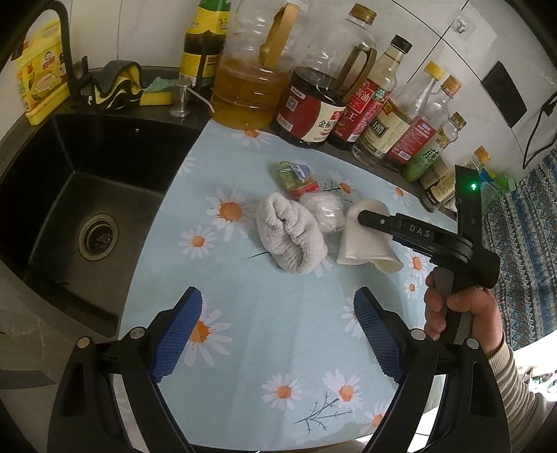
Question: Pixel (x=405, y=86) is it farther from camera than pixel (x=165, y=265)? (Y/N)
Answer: Y

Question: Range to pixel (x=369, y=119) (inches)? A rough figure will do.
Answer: 12

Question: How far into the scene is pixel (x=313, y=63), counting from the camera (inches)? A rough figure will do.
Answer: 10

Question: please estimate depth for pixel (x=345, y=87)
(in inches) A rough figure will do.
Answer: 10

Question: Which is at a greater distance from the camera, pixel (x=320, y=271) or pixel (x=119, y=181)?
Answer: pixel (x=119, y=181)

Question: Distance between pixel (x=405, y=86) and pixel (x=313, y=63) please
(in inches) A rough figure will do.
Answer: 6

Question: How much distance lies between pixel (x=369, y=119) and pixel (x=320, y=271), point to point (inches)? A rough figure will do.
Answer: 11

